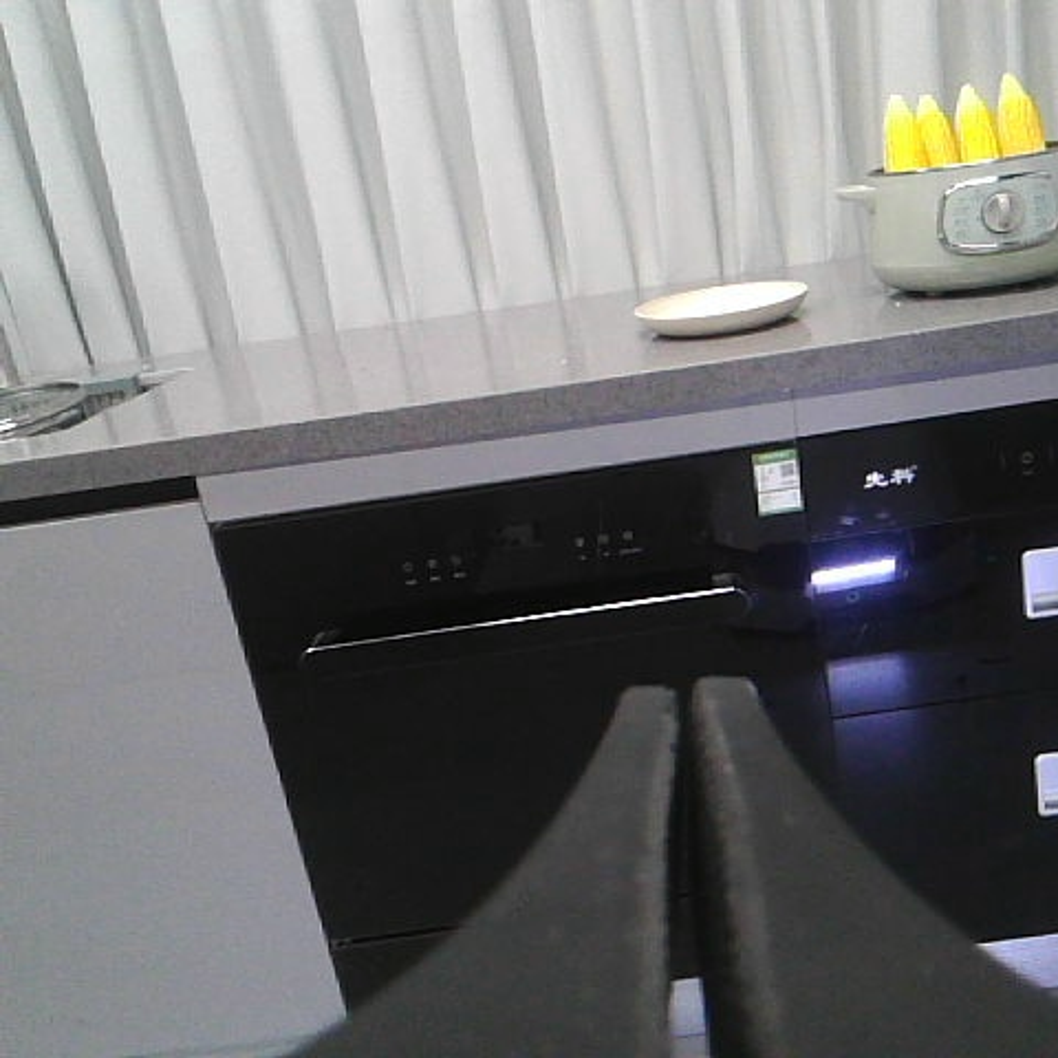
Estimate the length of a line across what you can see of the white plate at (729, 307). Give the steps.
Actual span ~ 17.1 cm
Edges: (643, 322), (802, 296)
Apparent span = sqrt((802 - 643)**2 + (322 - 296)**2) = 161 px
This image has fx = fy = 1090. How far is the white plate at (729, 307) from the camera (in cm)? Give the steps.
Depth = focal length * actual span / apparent span = 1090 * 17.1 / 161 = 115.8 cm
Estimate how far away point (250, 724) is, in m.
1.133
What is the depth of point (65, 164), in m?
1.583
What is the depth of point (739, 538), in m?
1.094
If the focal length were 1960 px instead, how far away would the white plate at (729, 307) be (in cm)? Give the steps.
Depth = focal length * actual span / apparent span = 1960 * 17.1 / 161 = 208.2 cm
